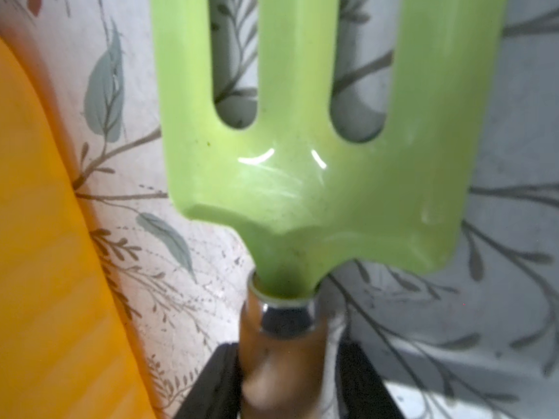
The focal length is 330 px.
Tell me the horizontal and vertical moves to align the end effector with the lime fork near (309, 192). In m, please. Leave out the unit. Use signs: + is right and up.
(+0.003, +0.051)
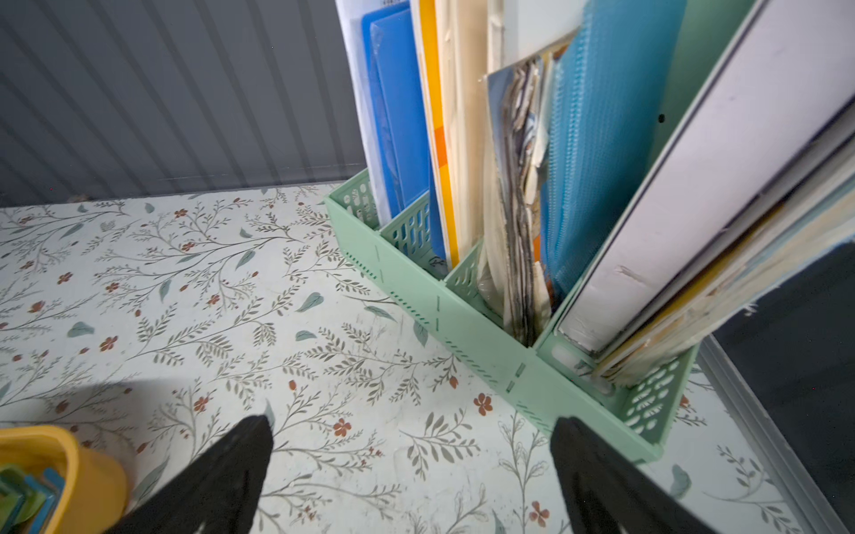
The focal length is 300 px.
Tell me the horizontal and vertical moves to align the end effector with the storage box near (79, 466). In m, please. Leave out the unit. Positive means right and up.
(-0.240, -0.128)
